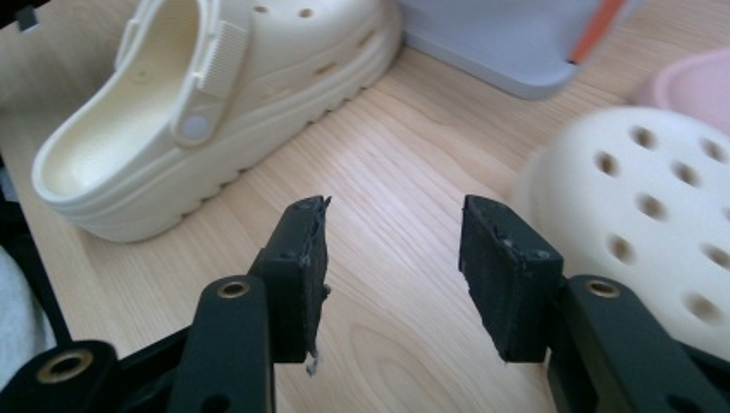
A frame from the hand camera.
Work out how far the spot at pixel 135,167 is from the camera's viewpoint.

205 mm

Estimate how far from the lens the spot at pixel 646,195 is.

134 mm

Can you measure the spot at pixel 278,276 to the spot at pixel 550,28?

274 mm

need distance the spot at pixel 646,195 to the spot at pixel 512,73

138 mm

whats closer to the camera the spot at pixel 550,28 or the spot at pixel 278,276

The spot at pixel 278,276

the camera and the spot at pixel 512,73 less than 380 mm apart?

Yep

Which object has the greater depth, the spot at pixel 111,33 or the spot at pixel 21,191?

The spot at pixel 111,33

